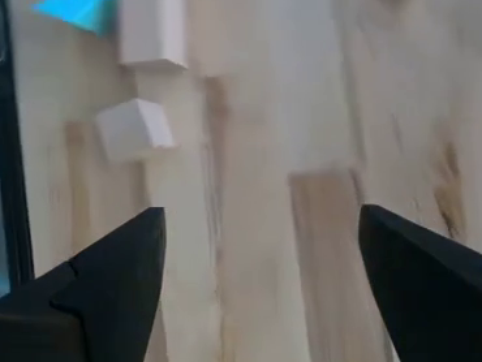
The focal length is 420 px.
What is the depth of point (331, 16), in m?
0.24
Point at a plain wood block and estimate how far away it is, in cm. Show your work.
Position in the image: (154, 50)
Edge pixels: (120, 13), (184, 11)
Size in pixels = sqrt((184 - 120)^2 + (13 - 11)^2) = 64 px
Physical size: about 3.8 cm
Distance from the camera = focal length * physical size / size in pixels = 420 * 3.8 / 64 = 24.9 cm
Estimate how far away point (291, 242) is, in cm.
24.2
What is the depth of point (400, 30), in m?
0.23
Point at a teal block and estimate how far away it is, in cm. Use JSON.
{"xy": [81, 4], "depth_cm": 24.3}
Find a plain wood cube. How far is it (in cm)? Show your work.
Position in the image: (133, 124)
Edge pixels: (102, 141), (167, 119)
Size in pixels = sqrt((167 - 102)^2 + (141 - 119)^2) = 69 px
Physical size: about 4.1 cm
Distance from the camera = focal length * physical size / size in pixels = 420 * 4.1 / 69 = 25.0 cm
